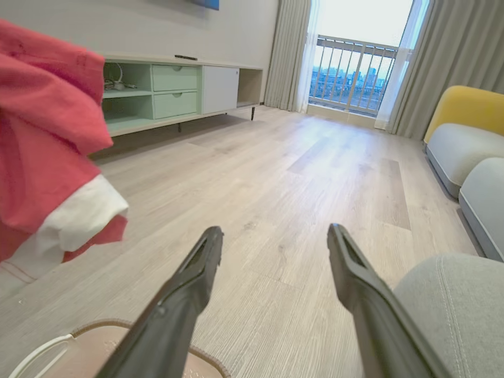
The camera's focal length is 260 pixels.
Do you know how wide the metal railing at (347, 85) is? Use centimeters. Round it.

102

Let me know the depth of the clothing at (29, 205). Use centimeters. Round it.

17

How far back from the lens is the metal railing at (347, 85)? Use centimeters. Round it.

367

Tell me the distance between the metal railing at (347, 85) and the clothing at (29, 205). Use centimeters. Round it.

399

